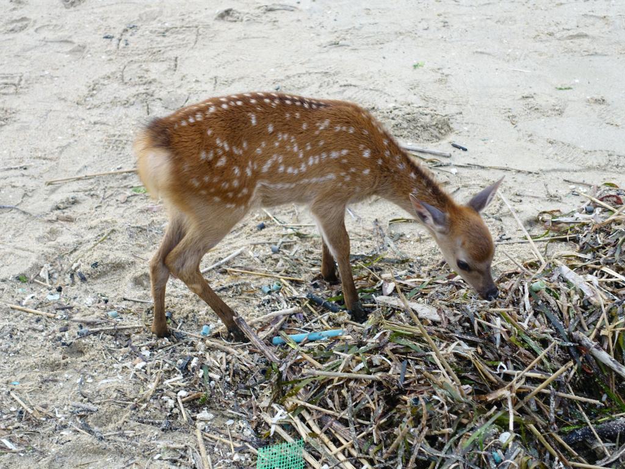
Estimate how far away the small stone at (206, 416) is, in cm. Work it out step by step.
Endpoints: (196, 416), (214, 416)
Real span ≈ 10.3 cm
Span in pixels = 214 − 196 = 18 px
Focal length ≈ 670 px
Distance from the camera = focal length × real span ÷ span in pixels = 670 × 10.3 ÷ 18 = 383.4 cm
